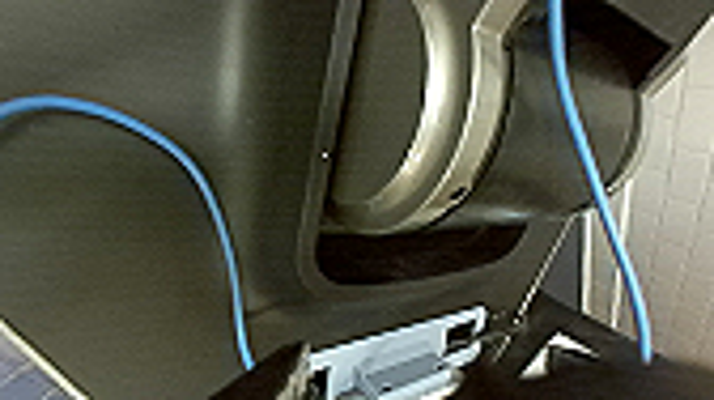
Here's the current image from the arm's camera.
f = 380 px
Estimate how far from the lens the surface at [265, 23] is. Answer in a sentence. The range from the camera to the surface at [265, 23] is 16.8 cm.
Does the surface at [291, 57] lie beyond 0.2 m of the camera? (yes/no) no
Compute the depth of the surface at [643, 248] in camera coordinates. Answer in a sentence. The surface at [643, 248] has a depth from the camera of 110.4 cm.
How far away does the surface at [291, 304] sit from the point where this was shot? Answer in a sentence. The surface at [291, 304] is at a depth of 21.6 cm.
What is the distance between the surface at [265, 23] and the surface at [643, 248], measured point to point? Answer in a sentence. A string stretched from the surface at [265, 23] to the surface at [643, 248] would measure 130.6 cm.
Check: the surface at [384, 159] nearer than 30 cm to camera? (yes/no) yes
